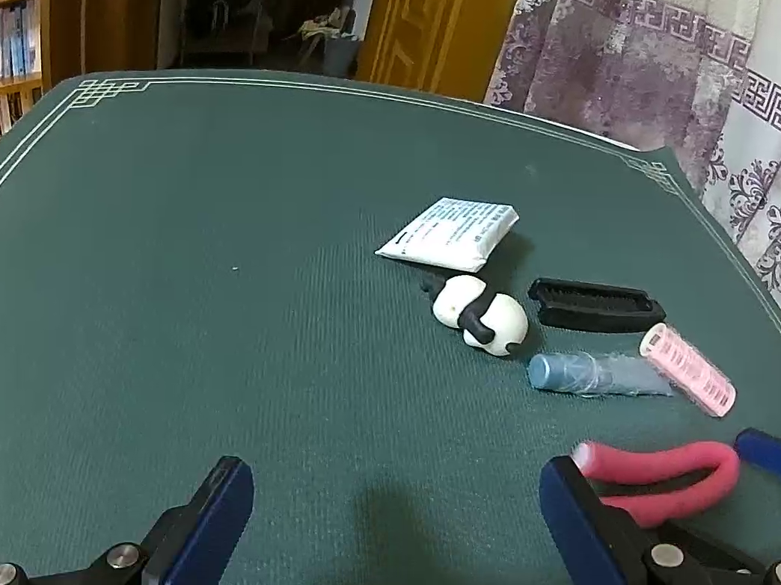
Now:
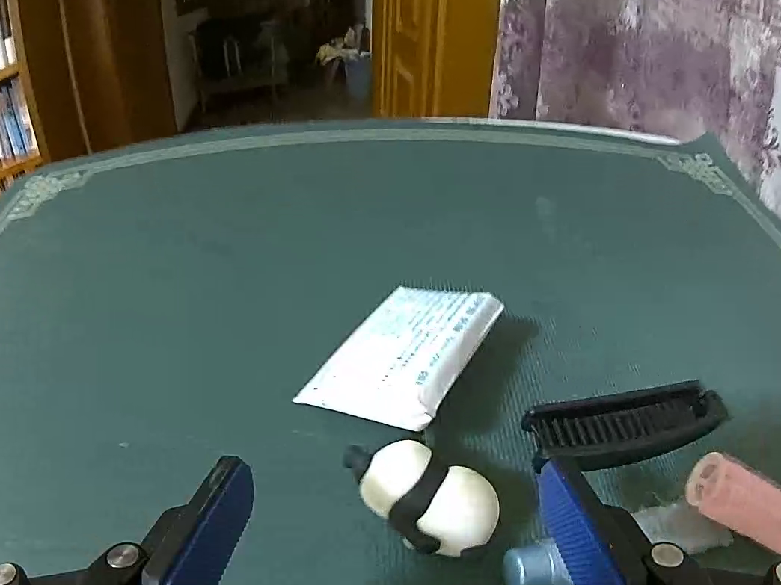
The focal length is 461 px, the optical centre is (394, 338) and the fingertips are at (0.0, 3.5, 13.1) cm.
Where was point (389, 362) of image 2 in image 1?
[450, 233]
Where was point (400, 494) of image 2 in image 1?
[469, 302]
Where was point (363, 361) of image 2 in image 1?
[430, 231]
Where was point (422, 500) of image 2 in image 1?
[482, 306]
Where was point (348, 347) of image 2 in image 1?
[415, 225]
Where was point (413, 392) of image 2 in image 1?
[471, 247]
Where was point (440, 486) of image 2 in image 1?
[493, 301]
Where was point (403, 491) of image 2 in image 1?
[470, 300]
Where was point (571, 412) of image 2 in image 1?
[564, 288]
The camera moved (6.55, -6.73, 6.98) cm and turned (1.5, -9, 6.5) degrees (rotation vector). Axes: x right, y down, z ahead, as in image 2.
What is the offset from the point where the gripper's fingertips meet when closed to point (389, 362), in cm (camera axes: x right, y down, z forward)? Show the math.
In image 1: (450, 233)
Lens distortion: small
Corrected for the turn = (450, 233) rotated by (-1.5, 9, -6.5) degrees = (513, 233)
Shift in y = 233 - 362 = -129 px
Pixels from centre = 233 - 338 = -105 px
Depth = (focal length × move down - pixels from centre × move ahead) / shift = (461 × (-6.73) - (-105) × 6.98) / (-129) = (-3102.53 - (-732.9)) / (-129) = -2369.63 / (-129) = 18.4 cm
Right of the camera = (x - centre x) × depth / focal length = (389 - 394) × 18.4 / 461 = -0.2 cm
Down from the camera = (y - centre y) × depth / focal length = (362 - 338) × 18.4 / 461 = 1.0 cm
Offset = (right, down, depth) - fingertips = (-0.2, 1.0, 18.4) - (0.0, 3.5, 13.1) = (-0.2, -2.5, 5.3) cm
Would the fingertips close on that exact spot? no
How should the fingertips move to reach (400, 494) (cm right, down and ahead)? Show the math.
In image 1: (469, 302)
Lens distortion: small
Corrected for the turn = (469, 302) rotated by (-1.5, 9, -6.5) degrees = (541, 300)
Shift in y = 300 - 494 = -194 px
Pixels from centre = 300 - 338 = -38 px
Depth = (focal length × move down - pixels from centre × move ahead) / shift = (461 × (-6.73) - (-38) × 6.98) / (-194) = (-3102.53 - (-265.24)) / (-194) = -2837.29 / (-194) = 14.6 cm
Right of the camera ≈ 0.2 cm
Down from the camera ≈ 5.2 cm
Offset = (right, down, depth) - fingertips = (0.2, 5.2, 14.6) - (0.0, 3.5, 13.1) = (0.2, 1.7, 1.5) cm
Would the fingertips close on that exact spot? no
